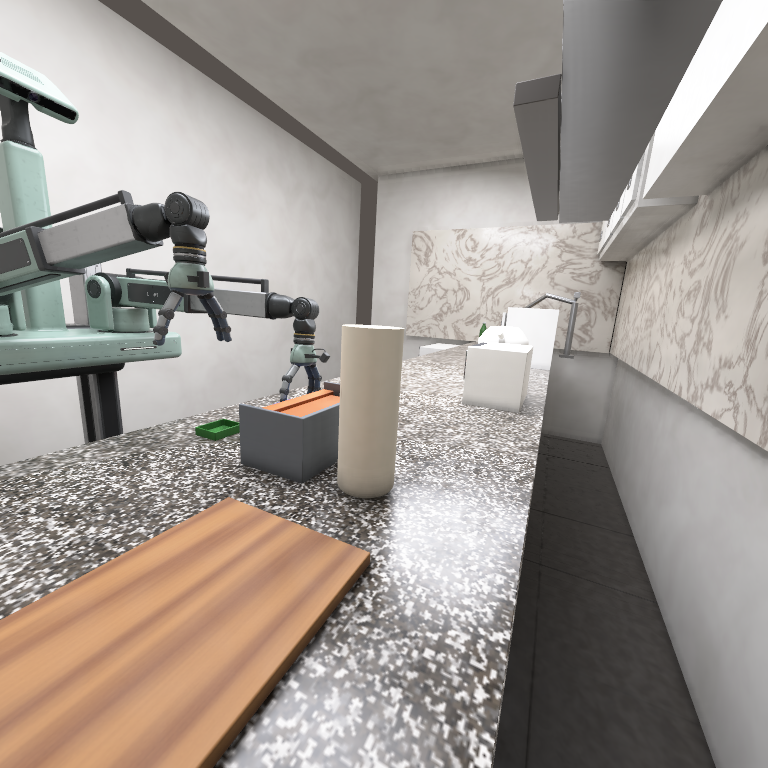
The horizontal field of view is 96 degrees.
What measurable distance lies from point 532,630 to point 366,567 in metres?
1.361

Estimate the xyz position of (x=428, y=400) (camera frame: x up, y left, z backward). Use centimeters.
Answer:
(-5.3, -14.2, -111.0)

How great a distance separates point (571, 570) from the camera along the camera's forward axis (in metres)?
1.674

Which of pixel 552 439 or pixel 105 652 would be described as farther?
pixel 552 439

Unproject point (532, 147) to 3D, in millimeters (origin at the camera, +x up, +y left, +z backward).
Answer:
(571, -359, -838)

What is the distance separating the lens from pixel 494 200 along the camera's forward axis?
3.497 metres

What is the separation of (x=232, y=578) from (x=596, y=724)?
134.3 centimetres

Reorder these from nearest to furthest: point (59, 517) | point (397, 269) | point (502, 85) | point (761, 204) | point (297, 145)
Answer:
point (59, 517) < point (761, 204) < point (502, 85) < point (297, 145) < point (397, 269)

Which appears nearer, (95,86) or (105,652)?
(105,652)

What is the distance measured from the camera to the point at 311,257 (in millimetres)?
3678

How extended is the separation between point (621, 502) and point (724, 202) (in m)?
1.845

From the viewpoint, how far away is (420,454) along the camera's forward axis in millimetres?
685

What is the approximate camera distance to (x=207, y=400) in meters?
2.789

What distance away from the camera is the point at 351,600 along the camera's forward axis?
0.334m

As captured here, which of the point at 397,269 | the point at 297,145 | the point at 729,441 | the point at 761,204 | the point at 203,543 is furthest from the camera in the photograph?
the point at 397,269

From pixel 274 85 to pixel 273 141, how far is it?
0.596 meters

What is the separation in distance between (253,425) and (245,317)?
2.711 m

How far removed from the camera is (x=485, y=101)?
2.492 m

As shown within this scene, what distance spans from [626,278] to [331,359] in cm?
309.4

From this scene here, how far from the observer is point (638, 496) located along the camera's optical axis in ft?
6.565

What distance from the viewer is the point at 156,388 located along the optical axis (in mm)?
2410

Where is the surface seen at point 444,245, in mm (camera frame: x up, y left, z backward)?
(1488, -650, -3728)
